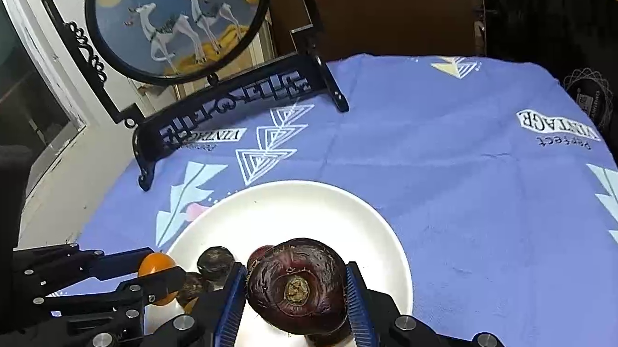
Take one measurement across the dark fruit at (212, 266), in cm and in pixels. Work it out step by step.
Actual span ≈ 3.8 cm
Endpoints: (206, 279), (223, 246)
Span in the image = sqrt((223 - 206)^2 + (279 - 246)^2) = 37 px
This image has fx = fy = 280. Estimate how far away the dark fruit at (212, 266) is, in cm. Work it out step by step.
Distance = focal length * actual span / span in the image = 280 * 3.8 / 37 = 28.8 cm
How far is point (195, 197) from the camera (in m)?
0.40
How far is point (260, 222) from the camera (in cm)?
31.4
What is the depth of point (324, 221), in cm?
28.7
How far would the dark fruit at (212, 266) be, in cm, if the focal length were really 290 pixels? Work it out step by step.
Distance = focal length * actual span / span in the image = 290 * 3.8 / 37 = 29.8 cm
